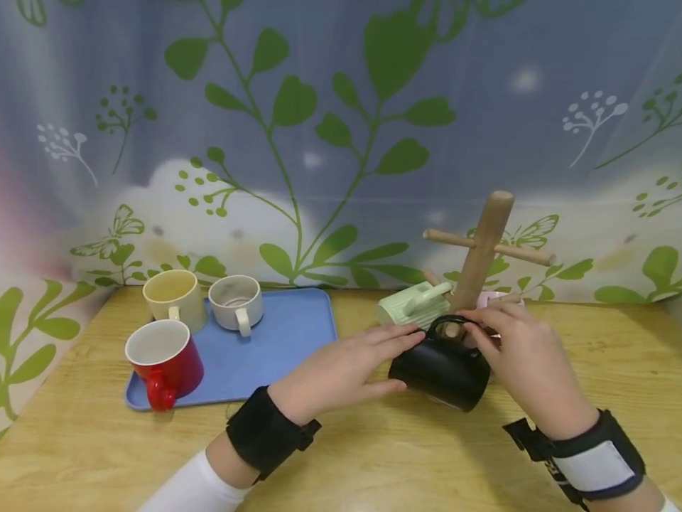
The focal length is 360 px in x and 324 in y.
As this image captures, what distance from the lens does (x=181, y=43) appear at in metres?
0.36

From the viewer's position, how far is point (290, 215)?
0.51 metres

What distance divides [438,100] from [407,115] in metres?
0.03

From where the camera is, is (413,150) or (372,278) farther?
(372,278)

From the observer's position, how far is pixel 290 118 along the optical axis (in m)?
0.41

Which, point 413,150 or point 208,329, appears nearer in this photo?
point 413,150

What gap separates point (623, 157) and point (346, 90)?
327 millimetres

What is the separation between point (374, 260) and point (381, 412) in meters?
0.24

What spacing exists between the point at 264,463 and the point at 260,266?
34.7cm

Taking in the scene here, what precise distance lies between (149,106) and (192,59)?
0.301 feet

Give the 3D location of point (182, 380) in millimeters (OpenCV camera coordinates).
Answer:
(-215, 187, 474)

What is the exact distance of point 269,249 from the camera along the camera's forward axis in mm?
562

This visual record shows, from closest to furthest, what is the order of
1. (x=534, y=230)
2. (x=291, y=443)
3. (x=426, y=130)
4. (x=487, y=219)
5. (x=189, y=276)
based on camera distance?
(x=291, y=443), (x=487, y=219), (x=426, y=130), (x=534, y=230), (x=189, y=276)

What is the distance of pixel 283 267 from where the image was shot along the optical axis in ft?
1.94

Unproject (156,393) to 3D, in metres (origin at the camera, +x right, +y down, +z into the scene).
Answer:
(-0.221, 0.183, 0.419)

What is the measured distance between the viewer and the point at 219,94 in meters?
0.40

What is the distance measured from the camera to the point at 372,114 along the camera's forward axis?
40.1 cm

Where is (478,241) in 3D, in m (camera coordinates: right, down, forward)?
(0.145, -0.016, 0.386)

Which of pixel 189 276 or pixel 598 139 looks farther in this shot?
pixel 189 276

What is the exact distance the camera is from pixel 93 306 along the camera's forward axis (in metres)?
0.60

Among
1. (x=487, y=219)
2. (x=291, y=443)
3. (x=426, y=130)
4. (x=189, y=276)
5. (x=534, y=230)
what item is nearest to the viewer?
(x=291, y=443)

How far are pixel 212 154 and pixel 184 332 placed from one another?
0.851 feet

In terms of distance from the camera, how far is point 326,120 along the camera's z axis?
40.8 centimetres
